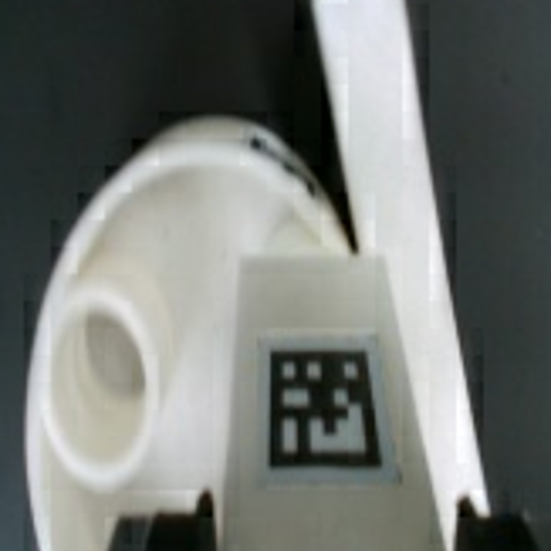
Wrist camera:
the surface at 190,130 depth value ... 0.163 m.
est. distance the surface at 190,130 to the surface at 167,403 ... 0.052 m.
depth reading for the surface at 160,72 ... 0.167 m.
